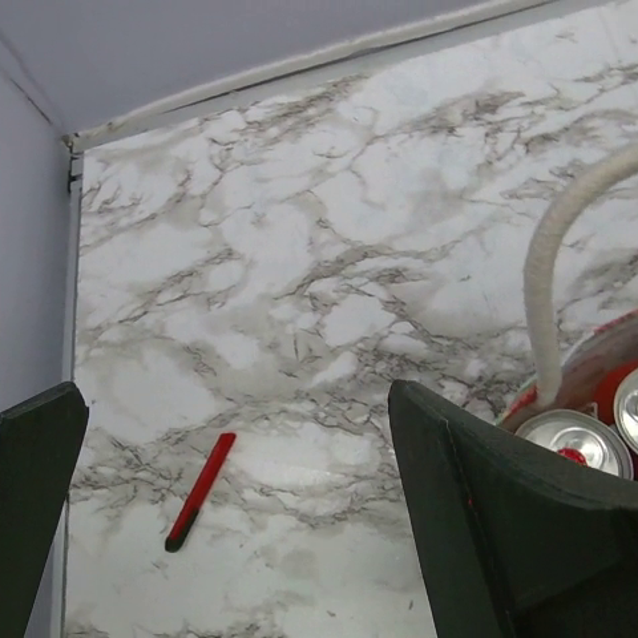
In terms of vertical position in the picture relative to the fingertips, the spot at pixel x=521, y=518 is further down.
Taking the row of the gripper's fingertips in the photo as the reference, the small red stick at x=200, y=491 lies below it.
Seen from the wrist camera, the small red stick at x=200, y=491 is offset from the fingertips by 4.1 centimeters to the left.
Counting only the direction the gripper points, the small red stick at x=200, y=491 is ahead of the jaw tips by 8.3 centimeters.
